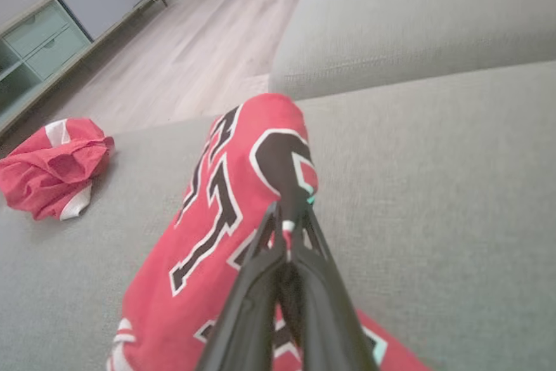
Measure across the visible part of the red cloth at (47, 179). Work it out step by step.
True size ≈ 15.0 cm
Endpoints: (11, 206), (108, 136)
Apparent size = √((108 − 11)² + (206 − 136)²) = 120 px
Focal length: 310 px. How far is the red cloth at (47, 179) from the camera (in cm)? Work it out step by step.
Distance = focal length × true size / apparent size = 310 × 15.0 / 120 = 38.8 cm
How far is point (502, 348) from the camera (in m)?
0.165
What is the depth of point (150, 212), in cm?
33.9
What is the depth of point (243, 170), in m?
0.108
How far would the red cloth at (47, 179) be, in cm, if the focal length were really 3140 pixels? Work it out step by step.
Distance = focal length × true size / apparent size = 3140 × 15.0 / 120 = 392.5 cm
